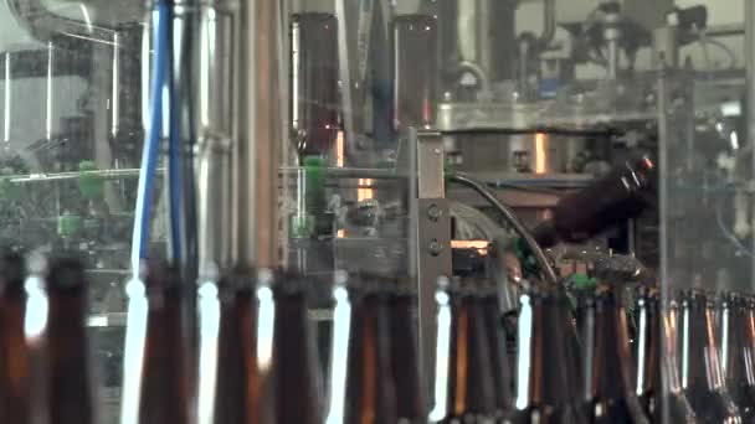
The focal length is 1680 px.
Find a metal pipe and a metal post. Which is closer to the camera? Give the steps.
Metal pipe: at (512, 222), depth ≈ 202.7 cm
Metal post: at (430, 239), depth ≈ 176.6 cm
Comparison: 176.6 < 202.7
Closer to the camera: metal post
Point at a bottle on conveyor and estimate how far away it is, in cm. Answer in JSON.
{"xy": [497, 348], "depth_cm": 125.5}
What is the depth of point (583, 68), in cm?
264.1
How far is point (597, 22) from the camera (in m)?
2.60
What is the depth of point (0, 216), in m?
1.81
